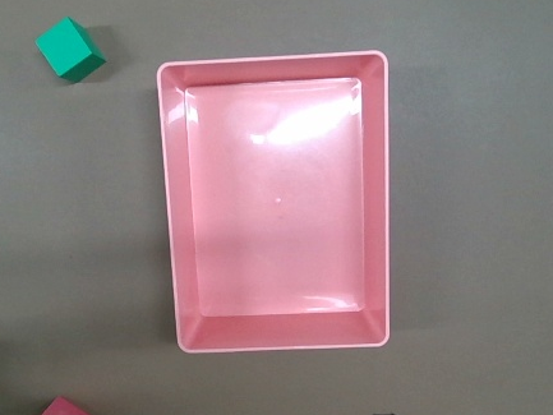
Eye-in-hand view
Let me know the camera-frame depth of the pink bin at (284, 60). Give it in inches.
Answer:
21.0 inches
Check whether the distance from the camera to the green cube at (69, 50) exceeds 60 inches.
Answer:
No
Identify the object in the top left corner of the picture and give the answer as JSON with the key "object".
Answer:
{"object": "green cube"}
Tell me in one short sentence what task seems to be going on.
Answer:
The task seems to be putting blocks into a tray.
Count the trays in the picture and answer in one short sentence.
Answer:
There is one tray.
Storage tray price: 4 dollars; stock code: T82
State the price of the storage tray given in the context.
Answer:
4 dollars
